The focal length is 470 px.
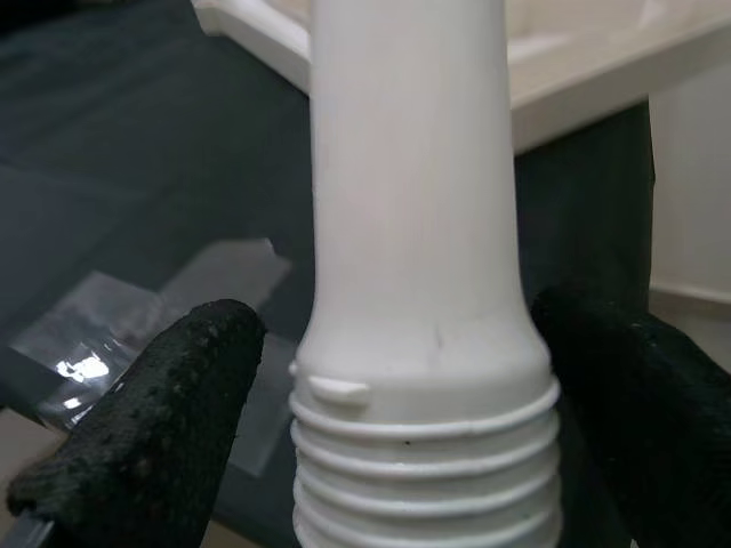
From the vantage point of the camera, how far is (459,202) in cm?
6.8

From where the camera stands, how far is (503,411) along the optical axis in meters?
0.064

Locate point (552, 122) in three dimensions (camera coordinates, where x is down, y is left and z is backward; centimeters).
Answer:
(-9.7, -11.9, -29.1)

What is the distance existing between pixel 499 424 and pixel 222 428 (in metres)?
0.044

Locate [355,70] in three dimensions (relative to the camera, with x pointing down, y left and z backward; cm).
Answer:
(-3.1, 0.2, -7.0)

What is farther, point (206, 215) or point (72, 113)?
point (72, 113)

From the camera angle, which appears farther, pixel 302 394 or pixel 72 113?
pixel 72 113

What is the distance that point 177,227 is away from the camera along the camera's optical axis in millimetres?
291

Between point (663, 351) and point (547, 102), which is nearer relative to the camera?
point (663, 351)

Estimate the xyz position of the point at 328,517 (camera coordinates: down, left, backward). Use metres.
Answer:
(0.035, 0.005, -0.066)

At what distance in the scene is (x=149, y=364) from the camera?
6.8 cm

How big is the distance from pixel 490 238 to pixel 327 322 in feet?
0.092

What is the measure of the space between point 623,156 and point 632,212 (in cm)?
5.3

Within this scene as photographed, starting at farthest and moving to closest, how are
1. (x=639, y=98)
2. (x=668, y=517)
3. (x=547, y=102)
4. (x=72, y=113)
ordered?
(x=72, y=113) → (x=639, y=98) → (x=547, y=102) → (x=668, y=517)

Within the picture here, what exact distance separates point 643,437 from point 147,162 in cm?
37.7

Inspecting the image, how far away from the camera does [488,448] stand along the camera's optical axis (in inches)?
2.45

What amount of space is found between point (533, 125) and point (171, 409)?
0.925 ft

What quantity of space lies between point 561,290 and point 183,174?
0.312m

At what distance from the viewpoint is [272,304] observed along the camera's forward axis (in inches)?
9.06

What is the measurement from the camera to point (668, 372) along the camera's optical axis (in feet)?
0.205

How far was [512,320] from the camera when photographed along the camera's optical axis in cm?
7.1

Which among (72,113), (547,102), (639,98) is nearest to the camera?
(547,102)

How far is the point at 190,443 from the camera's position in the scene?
2.54 inches
